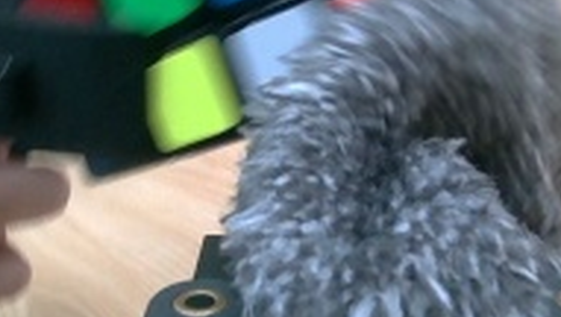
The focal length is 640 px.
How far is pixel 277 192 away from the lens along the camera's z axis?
0.077m

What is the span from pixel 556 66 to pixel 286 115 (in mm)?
48

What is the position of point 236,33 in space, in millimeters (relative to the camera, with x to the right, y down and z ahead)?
(-7, -19, 99)

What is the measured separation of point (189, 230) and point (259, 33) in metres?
0.263

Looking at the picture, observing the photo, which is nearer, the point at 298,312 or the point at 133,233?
the point at 298,312

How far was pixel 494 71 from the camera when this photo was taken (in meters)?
0.091

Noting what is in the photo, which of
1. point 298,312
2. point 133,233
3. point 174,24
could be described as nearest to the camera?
point 298,312

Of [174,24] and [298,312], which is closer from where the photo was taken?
[298,312]

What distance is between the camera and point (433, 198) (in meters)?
0.078

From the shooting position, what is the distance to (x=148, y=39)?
0.103 meters

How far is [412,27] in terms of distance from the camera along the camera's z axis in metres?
0.086

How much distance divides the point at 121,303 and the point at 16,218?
132mm

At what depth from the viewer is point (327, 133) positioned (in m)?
0.080

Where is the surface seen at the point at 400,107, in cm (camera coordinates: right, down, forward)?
(1.6, -0.7, 8.4)

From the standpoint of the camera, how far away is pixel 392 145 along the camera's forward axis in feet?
0.274

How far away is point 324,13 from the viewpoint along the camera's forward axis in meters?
0.089
